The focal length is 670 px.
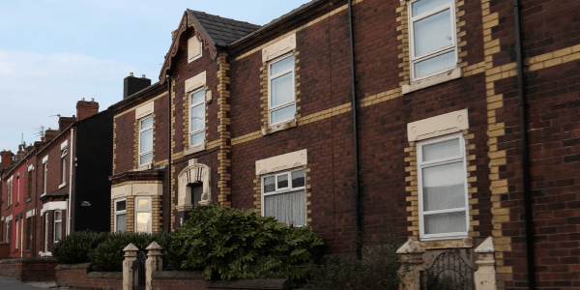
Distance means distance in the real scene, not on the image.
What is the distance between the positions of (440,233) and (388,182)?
5.27 ft

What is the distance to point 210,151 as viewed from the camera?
18734 millimetres

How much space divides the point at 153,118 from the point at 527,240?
14998 mm

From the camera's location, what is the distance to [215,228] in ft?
46.9

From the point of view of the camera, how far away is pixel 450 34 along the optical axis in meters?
12.4

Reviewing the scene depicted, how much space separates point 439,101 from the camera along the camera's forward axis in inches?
487

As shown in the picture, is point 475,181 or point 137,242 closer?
point 475,181

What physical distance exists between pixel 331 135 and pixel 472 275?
4915 mm

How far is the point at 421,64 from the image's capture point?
515 inches

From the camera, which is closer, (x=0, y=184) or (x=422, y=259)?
(x=422, y=259)

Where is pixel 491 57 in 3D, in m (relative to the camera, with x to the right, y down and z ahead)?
(3.43, -1.49, 11.44)

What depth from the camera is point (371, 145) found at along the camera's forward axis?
45.2 ft

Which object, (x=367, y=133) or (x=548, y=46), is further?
(x=367, y=133)

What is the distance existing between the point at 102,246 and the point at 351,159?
9.10 meters

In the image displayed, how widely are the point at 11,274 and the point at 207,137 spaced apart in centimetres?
1305

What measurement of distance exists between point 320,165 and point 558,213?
20.0 feet

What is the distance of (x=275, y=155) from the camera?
1658cm

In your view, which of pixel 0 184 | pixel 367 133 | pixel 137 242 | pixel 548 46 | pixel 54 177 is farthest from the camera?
pixel 0 184

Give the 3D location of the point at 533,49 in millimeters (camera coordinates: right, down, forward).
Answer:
(3886, -1522, 10742)

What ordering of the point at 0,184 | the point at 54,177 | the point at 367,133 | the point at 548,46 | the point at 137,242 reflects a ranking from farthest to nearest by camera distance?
the point at 0,184 > the point at 54,177 > the point at 137,242 > the point at 367,133 > the point at 548,46

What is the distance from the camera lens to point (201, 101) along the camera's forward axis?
1981 cm

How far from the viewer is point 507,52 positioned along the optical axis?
11172mm

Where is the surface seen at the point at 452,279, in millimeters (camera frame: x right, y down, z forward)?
(2787, 2307, 11500)
